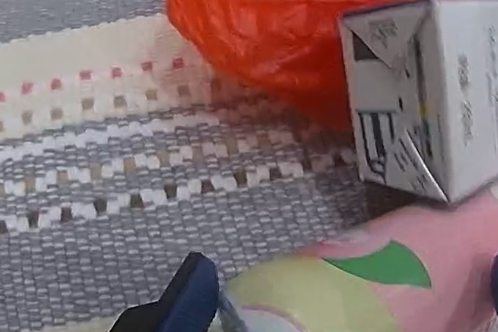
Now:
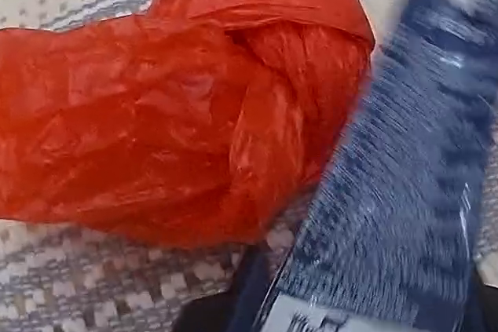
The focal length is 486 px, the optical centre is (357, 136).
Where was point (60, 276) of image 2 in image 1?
[211, 138]
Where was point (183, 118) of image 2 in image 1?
hidden
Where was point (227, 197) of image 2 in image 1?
hidden
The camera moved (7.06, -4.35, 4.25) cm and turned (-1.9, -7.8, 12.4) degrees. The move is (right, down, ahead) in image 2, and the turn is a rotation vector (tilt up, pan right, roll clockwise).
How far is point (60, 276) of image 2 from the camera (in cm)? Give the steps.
Same point in image 1: (211, 138)
Lens distortion: too large to triangulate
Depth: about 13.6 cm
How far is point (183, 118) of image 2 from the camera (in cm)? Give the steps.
Same point in image 1: hidden, so can't triangulate
Depth: about 11.7 cm
